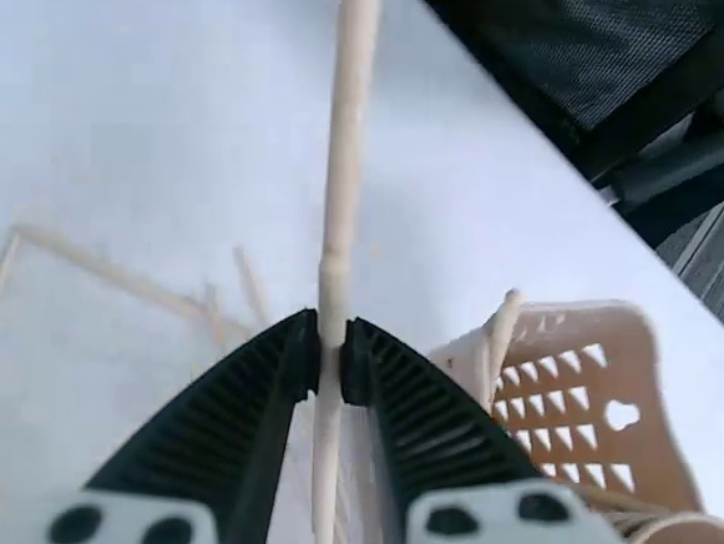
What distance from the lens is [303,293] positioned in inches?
13.42

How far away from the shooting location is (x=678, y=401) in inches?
15.69

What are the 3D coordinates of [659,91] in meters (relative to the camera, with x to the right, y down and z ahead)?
(0.208, -0.126, 0.392)

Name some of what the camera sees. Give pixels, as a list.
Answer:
- single chopstick (350,114)

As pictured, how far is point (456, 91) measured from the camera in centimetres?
42.4

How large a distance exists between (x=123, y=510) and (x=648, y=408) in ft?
0.662

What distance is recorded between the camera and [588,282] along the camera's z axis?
0.407m

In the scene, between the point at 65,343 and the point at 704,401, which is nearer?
the point at 65,343

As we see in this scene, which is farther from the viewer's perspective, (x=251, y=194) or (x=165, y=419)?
(x=251, y=194)

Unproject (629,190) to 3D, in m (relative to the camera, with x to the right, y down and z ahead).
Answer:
(0.290, -0.088, 0.609)

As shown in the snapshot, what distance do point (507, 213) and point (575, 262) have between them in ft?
0.200

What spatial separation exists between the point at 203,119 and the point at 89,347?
153 mm

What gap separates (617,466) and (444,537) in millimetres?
190

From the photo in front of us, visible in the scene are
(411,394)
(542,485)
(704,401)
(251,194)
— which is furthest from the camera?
(704,401)

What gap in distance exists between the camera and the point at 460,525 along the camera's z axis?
7.6 cm

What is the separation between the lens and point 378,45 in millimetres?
413

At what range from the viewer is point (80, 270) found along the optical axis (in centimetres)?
30.4

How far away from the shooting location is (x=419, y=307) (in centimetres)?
36.2
